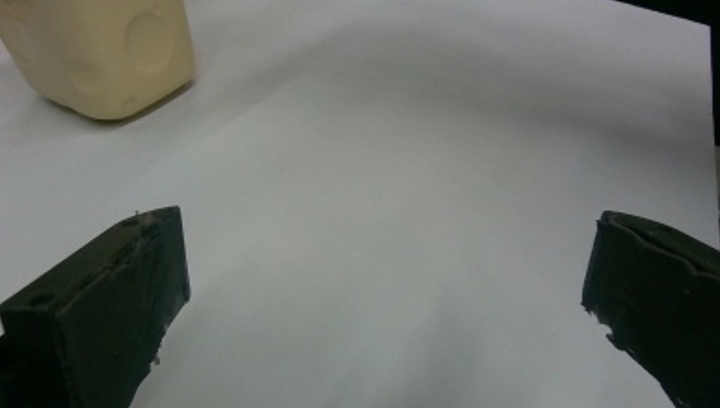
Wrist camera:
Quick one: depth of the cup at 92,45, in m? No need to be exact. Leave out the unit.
0.20
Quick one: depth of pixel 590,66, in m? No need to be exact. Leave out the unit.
0.35
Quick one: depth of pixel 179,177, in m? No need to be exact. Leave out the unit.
0.22
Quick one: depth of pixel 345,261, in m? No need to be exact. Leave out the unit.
0.19
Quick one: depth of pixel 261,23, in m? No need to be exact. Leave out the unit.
0.36
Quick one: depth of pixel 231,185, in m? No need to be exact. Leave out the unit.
0.21
